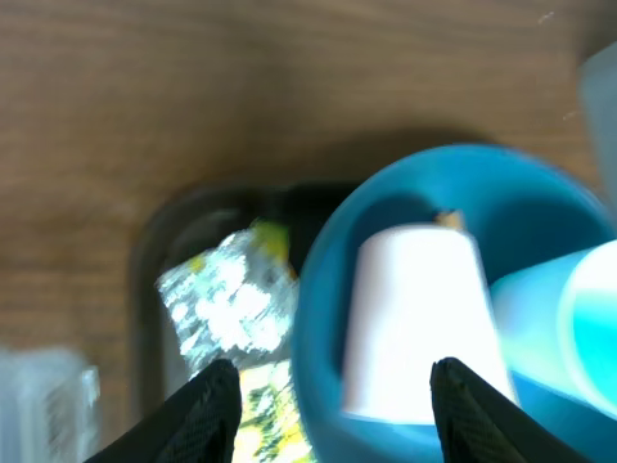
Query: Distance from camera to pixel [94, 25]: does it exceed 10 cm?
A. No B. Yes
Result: B
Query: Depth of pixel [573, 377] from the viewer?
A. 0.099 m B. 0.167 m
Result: B
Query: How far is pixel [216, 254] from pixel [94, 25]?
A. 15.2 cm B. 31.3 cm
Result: A
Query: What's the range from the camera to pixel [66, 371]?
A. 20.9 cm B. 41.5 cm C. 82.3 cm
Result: A
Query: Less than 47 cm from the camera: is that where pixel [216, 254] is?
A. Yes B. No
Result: A
